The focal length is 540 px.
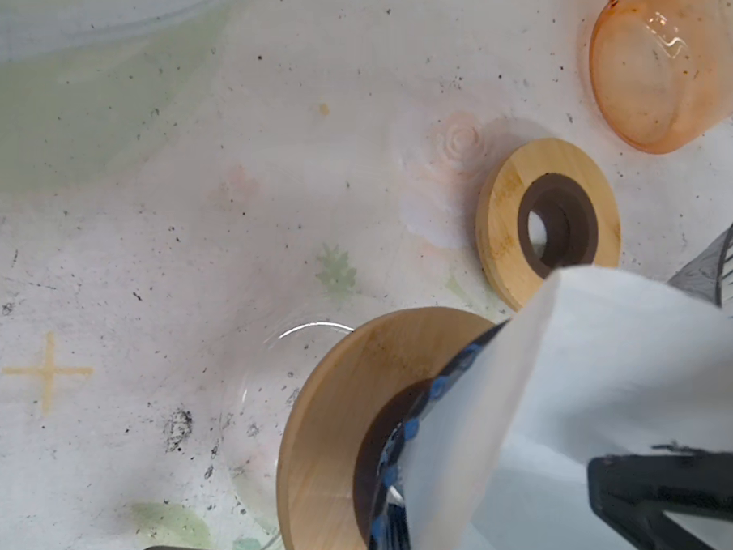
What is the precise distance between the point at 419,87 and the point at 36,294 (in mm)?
222

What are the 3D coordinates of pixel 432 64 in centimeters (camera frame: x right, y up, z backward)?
(3.8, 11.4, -32.8)

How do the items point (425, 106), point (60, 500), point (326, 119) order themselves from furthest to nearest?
1. point (425, 106)
2. point (326, 119)
3. point (60, 500)

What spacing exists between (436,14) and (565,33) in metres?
0.10

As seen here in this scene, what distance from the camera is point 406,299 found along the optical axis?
30.6 cm

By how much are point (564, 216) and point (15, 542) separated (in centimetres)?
32.3

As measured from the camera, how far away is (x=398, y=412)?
16.2 centimetres

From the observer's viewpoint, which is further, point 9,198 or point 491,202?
point 491,202

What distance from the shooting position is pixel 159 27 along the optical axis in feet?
0.88

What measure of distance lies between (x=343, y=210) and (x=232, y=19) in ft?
0.34

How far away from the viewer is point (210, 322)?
0.859 feet

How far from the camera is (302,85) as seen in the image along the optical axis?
0.963 ft

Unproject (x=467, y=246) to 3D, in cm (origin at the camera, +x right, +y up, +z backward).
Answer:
(5.9, 1.5, -32.6)

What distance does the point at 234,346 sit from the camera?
0.27 m

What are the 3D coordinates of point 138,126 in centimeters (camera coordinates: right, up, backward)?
(-10.6, 6.3, -25.8)

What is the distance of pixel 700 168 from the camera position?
42.0 centimetres

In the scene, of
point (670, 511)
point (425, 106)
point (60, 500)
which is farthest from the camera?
point (425, 106)

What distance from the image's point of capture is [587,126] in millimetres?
374

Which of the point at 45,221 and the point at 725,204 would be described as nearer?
the point at 45,221

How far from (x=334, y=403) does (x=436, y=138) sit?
20.7 cm

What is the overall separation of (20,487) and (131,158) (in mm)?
142

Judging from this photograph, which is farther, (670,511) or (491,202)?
(491,202)

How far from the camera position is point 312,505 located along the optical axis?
14.9 cm
